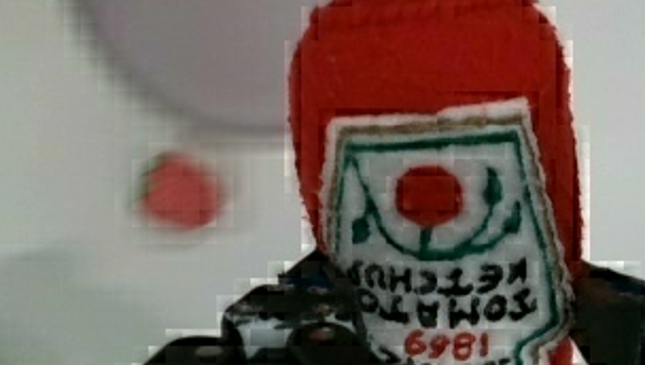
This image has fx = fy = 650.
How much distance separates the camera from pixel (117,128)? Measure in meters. Around 0.416 meters.
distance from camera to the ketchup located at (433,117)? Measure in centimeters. I'd say 13.6 centimeters.
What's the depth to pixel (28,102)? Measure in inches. The depth is 16.4 inches.
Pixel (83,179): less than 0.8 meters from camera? Yes
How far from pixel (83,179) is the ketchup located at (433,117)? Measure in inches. They're about 13.1 inches apart.
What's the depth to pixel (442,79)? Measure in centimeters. 13.6 centimeters or so.
